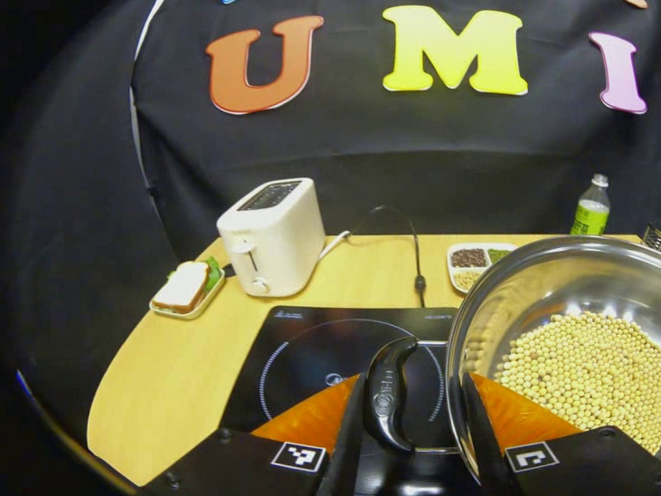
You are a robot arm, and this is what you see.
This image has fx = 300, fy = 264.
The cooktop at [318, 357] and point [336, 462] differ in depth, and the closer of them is point [336, 462].
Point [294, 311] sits 38.2 centimetres from the camera.
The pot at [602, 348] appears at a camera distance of 12.9 centimetres.
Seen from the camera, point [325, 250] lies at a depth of 59.6 centimetres.
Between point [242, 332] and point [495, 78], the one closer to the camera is point [242, 332].
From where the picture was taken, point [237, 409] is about 25.2 centimetres away.
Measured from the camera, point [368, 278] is 49.7 centimetres away.
